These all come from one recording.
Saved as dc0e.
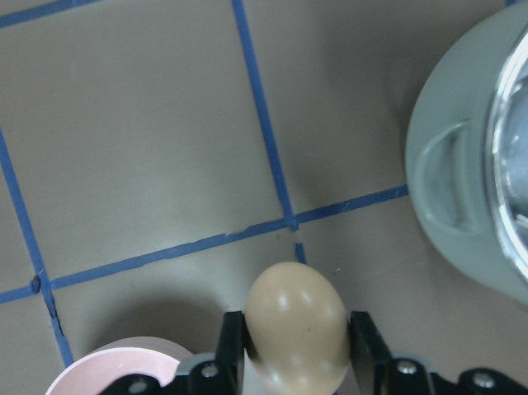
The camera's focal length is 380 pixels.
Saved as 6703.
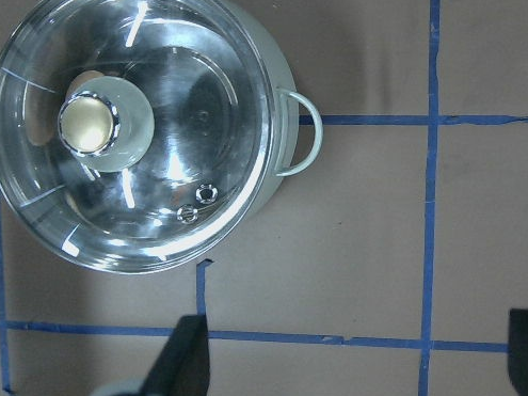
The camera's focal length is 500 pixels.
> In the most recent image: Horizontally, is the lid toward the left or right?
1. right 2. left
2.
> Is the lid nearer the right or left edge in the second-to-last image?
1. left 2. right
2.
